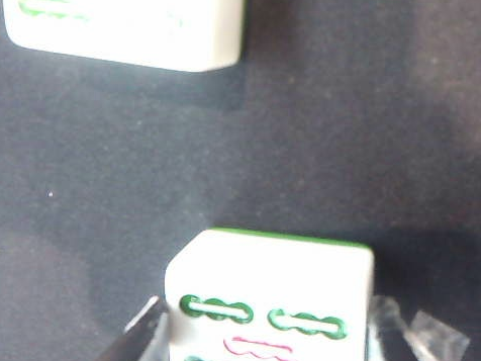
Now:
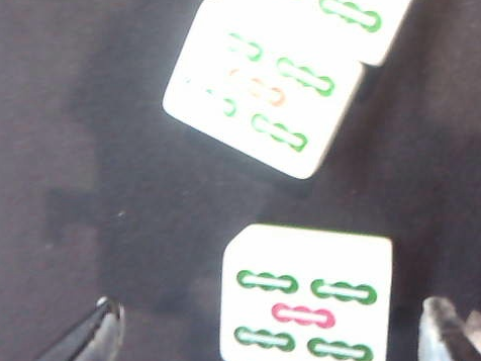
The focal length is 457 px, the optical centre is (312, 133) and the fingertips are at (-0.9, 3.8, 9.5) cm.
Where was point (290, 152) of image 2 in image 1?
[173, 43]
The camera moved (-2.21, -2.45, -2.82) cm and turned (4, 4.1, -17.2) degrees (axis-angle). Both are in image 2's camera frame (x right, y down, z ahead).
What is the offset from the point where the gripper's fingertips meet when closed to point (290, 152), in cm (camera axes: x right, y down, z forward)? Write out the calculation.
Match in image 1: (173, 43)
Lens distortion: small
With the camera's turn undone = (173, 43) rotated by (-4, -4.1, 17.2) degrees = (168, 32)
Disparity in x = 168 - 290 = -122 px
Pixels from centre = 168 - 312 = -144 px
Depth = (focal length · move right - pixels from centre · move ahead) / disparity = (457 · (-2.21) - (-144) · (-2.82)) / (-122) = (-1009.97 - 406.08) / (-122) = -1416.05 / (-122) = 11.6 cm
Right of the camera = (x - centre x) · depth / focal length = (290 - 312) · 11.6 / 457 = -0.6 cm
Down from the camera = (y - centre y) · depth / focal length = (152 - 133) · 11.6 / 457 = 0.5 cm
Offset = (right, down, depth) - fingertips = (-0.6, 0.5, 11.6) - (-0.9, 3.8, 9.5) = (0.3, -3.3, 2.1) cm
If I closed now, would that point be between the fingertips? no
